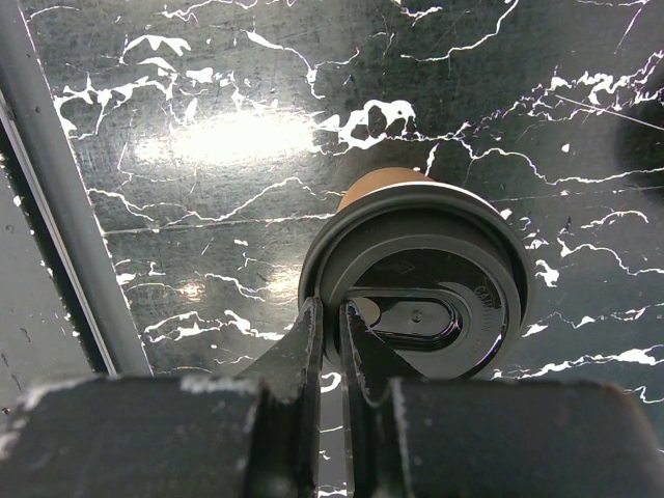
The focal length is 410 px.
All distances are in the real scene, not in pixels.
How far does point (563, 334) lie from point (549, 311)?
0.023 m

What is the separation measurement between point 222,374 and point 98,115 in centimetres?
19.2

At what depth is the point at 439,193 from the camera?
0.441ft

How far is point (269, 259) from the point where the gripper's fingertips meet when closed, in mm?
125

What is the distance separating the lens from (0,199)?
0.251 m

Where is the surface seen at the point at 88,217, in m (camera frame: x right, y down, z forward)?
(-0.159, -0.023, 0.259)

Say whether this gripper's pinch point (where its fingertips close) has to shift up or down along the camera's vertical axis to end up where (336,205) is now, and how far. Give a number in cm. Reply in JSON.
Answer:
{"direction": "up", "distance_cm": 4.8}

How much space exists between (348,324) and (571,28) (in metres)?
0.203

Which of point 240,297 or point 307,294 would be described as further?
point 240,297

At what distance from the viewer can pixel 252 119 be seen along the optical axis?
9.06 inches

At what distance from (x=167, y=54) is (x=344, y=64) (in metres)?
0.096

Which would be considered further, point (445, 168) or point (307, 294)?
point (445, 168)

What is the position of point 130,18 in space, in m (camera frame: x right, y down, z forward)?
(-0.108, -0.123, 0.211)

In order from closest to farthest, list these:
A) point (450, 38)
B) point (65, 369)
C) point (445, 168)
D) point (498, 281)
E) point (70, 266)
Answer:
1. point (498, 281)
2. point (450, 38)
3. point (445, 168)
4. point (70, 266)
5. point (65, 369)

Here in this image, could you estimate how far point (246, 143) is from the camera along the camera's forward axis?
0.236 meters

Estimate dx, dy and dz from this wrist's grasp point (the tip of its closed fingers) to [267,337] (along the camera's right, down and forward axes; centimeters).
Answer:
(-4.8, 4.1, 14.2)

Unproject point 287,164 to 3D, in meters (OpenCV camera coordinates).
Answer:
(-0.028, -0.052, 0.240)

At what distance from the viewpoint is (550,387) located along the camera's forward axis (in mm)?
34

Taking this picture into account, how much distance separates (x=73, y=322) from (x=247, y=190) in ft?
0.550

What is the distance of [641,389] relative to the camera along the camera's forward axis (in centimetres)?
30.2

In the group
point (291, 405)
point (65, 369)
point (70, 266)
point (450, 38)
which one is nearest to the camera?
point (291, 405)

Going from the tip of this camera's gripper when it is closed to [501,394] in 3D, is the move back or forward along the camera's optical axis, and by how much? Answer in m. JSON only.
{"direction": "back", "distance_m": 0.116}

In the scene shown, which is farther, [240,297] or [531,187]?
[240,297]

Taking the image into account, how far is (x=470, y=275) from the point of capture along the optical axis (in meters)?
0.136

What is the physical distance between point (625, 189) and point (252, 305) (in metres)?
0.246

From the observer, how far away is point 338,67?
0.218m

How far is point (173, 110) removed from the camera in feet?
0.752
